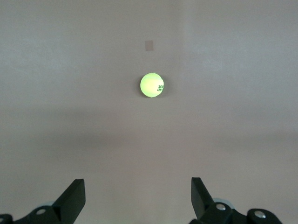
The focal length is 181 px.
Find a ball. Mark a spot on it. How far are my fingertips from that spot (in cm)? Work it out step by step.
Where the fingertips would meet: at (139, 182), depth ≈ 16.4 cm
Ball: at (152, 85), depth ≈ 50.2 cm
Ahead = object depth - fingertip depth = 50.2 - 16.4 = 33.8 cm
Right of the fingertips ≈ 1.5 cm
Down from the fingertips ≈ -14.1 cm
Distance = √(ahead² + right² + down²) = √(33.8² + 1.5² + (-14.1)²) = 36.7 cm
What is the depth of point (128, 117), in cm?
57.8
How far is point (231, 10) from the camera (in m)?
0.52
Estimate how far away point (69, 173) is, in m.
0.61
